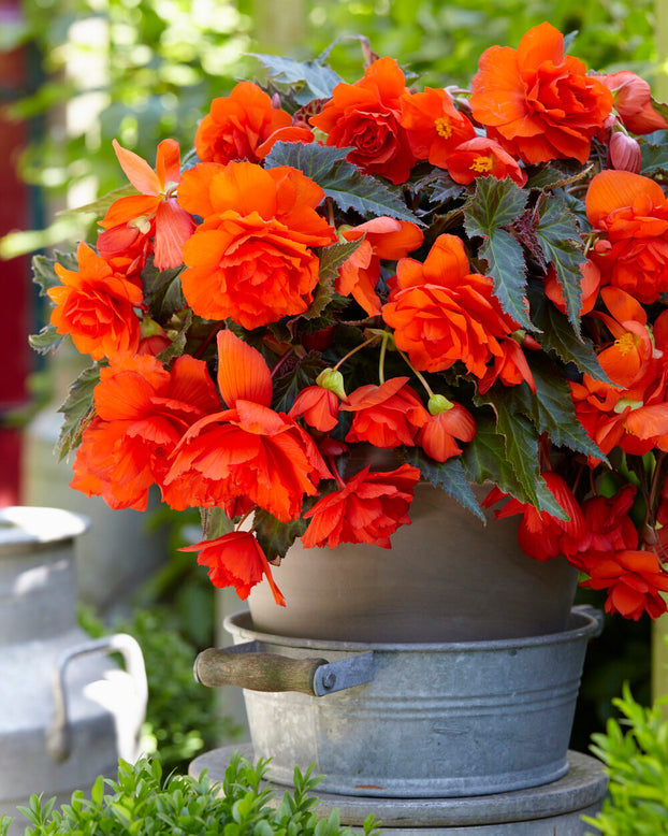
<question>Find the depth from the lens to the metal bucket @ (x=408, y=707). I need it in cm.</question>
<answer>Approx. 110.8cm.</answer>
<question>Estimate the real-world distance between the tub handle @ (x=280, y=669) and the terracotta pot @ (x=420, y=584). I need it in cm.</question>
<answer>Approx. 12.3cm.</answer>
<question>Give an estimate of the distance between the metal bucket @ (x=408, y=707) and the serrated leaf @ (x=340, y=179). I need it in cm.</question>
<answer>Approx. 38.9cm.</answer>
